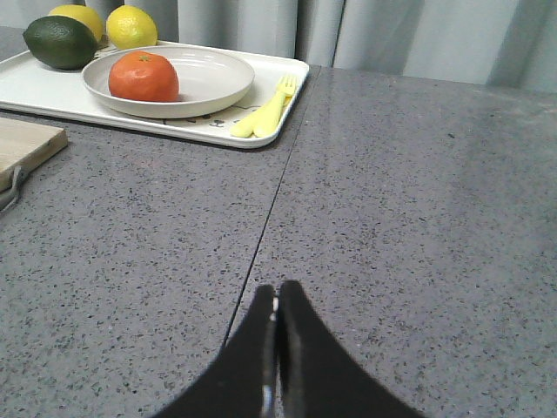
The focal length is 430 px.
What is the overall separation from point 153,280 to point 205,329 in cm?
5.4

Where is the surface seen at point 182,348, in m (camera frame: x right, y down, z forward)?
(-0.053, 0.085, 0.243)

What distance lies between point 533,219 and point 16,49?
70.0cm

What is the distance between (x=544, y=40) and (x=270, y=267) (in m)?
0.576

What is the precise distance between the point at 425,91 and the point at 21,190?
50.8 cm

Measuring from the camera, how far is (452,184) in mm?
407

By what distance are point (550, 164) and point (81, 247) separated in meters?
0.454

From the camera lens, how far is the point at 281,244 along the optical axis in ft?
1.054

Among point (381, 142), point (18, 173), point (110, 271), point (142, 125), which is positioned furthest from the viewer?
point (381, 142)

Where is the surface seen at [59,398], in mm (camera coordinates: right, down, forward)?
(-108, 100, 216)

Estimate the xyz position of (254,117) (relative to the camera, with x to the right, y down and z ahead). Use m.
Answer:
(-0.024, -0.091, 0.477)

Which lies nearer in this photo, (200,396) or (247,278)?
(200,396)

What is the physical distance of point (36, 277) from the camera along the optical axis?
28.0 cm

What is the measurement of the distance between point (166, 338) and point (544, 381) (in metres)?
0.214

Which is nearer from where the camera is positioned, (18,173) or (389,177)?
(18,173)

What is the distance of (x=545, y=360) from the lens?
9.96 inches

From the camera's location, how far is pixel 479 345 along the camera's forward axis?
0.259 m

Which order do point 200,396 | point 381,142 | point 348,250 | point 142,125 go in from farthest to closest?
1. point 381,142
2. point 142,125
3. point 348,250
4. point 200,396

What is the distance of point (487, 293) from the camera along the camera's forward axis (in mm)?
294

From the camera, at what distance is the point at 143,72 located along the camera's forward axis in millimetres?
441

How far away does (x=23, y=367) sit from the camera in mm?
229

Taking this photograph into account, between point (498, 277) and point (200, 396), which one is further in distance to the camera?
point (498, 277)

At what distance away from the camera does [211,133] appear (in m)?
0.428
